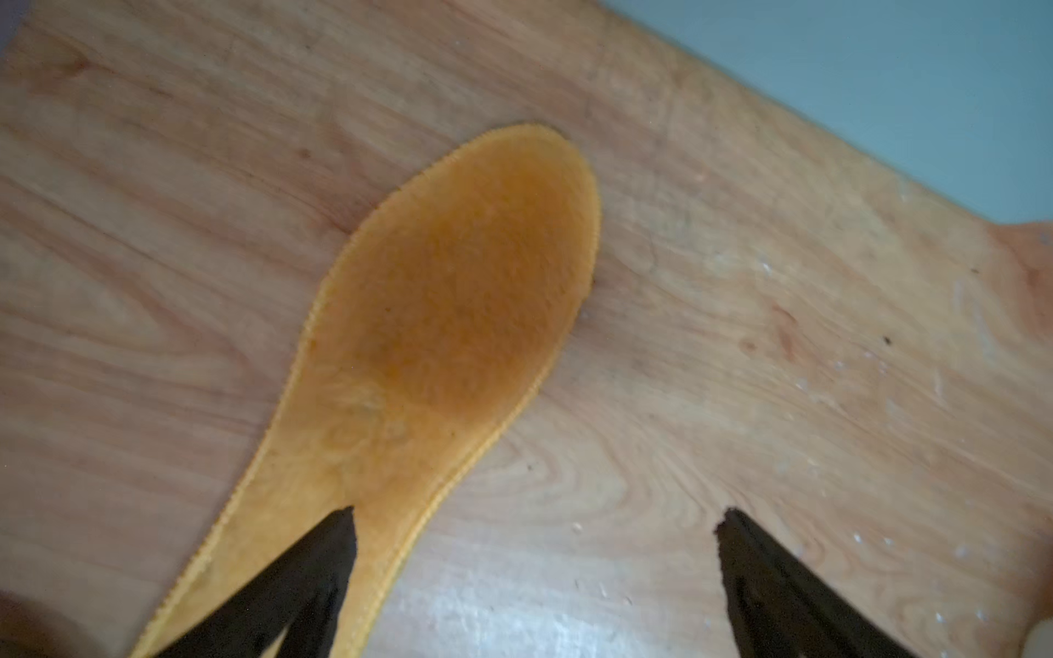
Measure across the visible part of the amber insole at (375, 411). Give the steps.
Real size ≈ 6.9 cm
Opposite edges: (294, 364), (469, 467)
Size in pixels = √((469 - 294)² + (467 - 364)²) = 203 px
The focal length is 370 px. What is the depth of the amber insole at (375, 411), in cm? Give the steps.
Depth = focal length × real size / size in pixels = 370 × 6.9 / 203 = 12.6 cm
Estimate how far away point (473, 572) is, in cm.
13.7
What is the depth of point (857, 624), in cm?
6.1
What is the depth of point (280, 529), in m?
0.120
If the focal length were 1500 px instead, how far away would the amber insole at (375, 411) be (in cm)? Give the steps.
Depth = focal length × real size / size in pixels = 1500 × 6.9 / 203 = 51.0 cm
